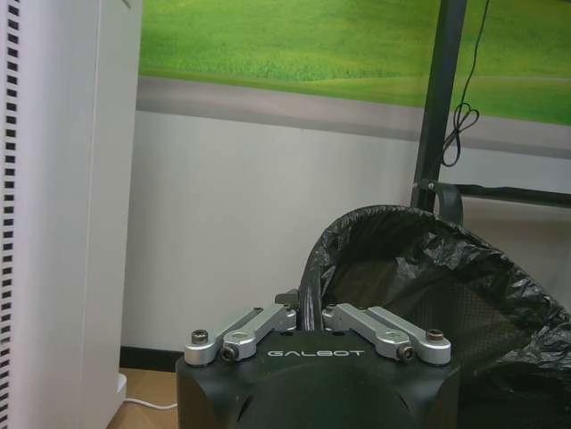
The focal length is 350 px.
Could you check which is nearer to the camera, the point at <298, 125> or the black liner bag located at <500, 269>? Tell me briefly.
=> the black liner bag located at <500, 269>
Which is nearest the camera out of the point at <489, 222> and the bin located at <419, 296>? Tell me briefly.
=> That's the bin located at <419, 296>.
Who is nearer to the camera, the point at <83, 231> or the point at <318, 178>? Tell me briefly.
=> The closer one is the point at <83, 231>.
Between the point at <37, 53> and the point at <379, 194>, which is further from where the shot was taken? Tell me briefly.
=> The point at <379, 194> is the more distant one.
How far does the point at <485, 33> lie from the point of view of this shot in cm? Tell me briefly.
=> Somewhere near 88.3 cm.
